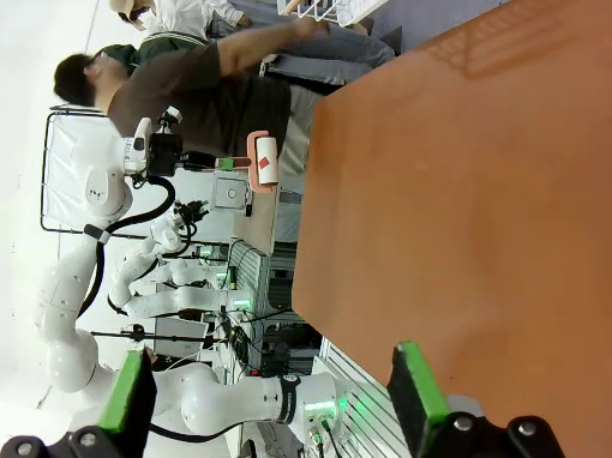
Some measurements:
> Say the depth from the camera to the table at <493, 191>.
about 0.54m
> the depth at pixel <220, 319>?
about 2.39m
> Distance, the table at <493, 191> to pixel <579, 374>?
about 0.27m
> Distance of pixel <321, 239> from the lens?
about 1.20m
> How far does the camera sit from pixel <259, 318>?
about 1.88m
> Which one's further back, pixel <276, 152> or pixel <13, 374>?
pixel <13, 374>
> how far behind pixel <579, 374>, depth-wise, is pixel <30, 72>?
about 2.26m
